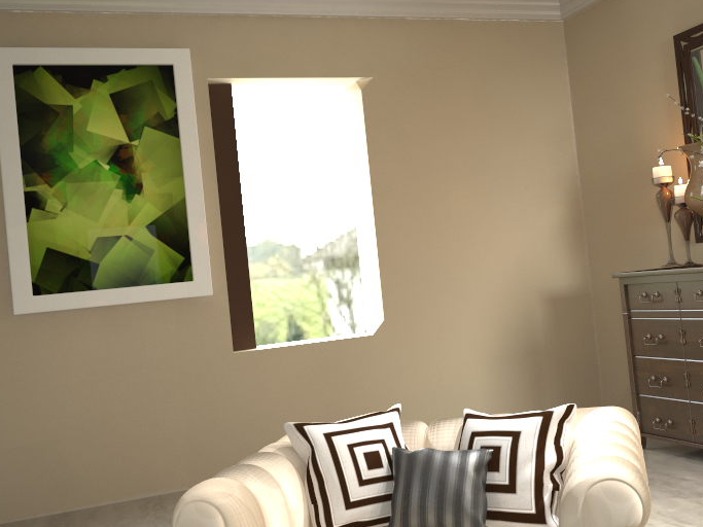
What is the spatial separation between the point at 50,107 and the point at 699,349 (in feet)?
9.89

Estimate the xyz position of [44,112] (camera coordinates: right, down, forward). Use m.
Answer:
(-1.37, -0.68, 4.19)

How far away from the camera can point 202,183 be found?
14.4 ft

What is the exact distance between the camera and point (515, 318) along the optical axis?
495cm

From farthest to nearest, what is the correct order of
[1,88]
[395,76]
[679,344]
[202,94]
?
1. [395,76]
2. [202,94]
3. [1,88]
4. [679,344]

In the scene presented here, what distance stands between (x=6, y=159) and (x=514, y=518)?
122 inches

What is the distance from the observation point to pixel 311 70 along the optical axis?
183 inches

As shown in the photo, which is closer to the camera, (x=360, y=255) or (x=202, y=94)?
(x=202, y=94)

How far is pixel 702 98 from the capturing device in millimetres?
4115

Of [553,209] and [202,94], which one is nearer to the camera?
[202,94]

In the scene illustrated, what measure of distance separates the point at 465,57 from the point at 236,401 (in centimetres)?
220

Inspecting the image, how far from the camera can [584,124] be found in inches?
198

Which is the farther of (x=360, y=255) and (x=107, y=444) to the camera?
(x=360, y=255)

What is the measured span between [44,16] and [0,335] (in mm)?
1447

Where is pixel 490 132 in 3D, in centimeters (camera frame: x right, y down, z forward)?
(76, -72, 496)

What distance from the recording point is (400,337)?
4.73 m

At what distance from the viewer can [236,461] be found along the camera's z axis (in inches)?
174

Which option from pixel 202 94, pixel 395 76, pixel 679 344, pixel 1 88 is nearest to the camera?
pixel 679 344

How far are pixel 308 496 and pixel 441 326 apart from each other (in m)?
2.94

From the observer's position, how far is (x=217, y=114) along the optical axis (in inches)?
181

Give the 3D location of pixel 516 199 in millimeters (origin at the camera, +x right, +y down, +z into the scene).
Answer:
(912, -356, 4991)

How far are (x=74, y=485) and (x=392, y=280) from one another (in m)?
1.79

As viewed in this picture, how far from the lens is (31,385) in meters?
4.15
